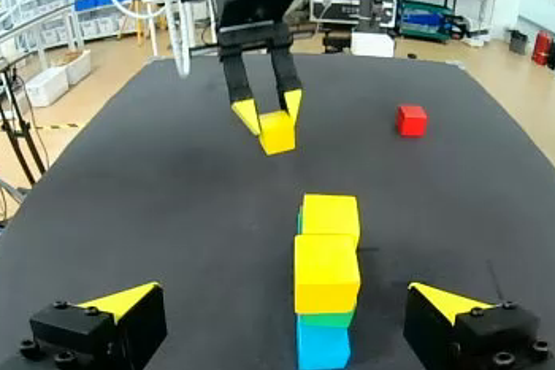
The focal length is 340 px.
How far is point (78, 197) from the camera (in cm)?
31.4
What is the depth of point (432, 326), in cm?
8.1
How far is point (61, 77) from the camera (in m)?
2.43
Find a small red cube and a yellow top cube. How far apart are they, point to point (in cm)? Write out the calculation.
Small red cube: pixel (411, 119), depth ≈ 40.3 cm
Yellow top cube: pixel (327, 215), depth ≈ 18.1 cm
Difference in the image plane ≈ 15.5 cm
Depth difference = 40.3 − 18.1 = 22.2 cm
Distance = √(difference in the image plane² + depth difference²) = √(15.5² + 22.2²) = 27.1 cm
